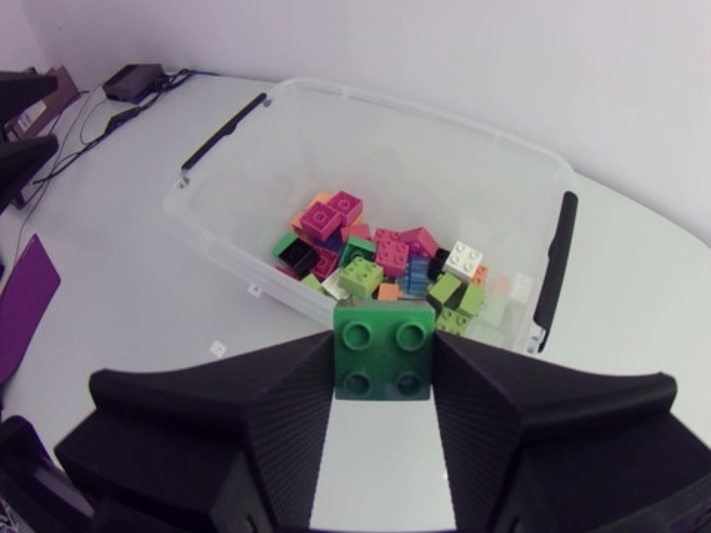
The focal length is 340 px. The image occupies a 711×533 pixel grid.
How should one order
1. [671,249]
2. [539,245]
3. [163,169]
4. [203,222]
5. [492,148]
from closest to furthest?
[539,245] → [492,148] → [203,222] → [671,249] → [163,169]

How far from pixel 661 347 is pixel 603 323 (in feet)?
0.343

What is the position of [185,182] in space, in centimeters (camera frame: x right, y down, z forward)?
(-13.9, -6.6, 24.4)

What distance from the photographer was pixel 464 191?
290 mm

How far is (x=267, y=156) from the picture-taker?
31.3 centimetres

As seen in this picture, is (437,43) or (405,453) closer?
(405,453)

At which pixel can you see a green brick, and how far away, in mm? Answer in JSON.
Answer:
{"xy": [387, 344], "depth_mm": 103}

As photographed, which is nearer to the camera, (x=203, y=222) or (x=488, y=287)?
(x=203, y=222)

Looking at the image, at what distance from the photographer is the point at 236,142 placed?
27.0 centimetres

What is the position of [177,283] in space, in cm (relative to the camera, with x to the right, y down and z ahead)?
(-23.7, 2.5, 40.2)

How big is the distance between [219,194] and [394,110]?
0.559ft

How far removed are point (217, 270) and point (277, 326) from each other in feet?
0.384

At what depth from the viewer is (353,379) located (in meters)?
0.105

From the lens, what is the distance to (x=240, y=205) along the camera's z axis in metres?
0.310

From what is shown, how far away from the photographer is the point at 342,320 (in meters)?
0.104

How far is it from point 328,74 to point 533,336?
56.6 cm

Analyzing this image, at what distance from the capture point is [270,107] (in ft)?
0.933

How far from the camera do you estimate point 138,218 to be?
469 mm
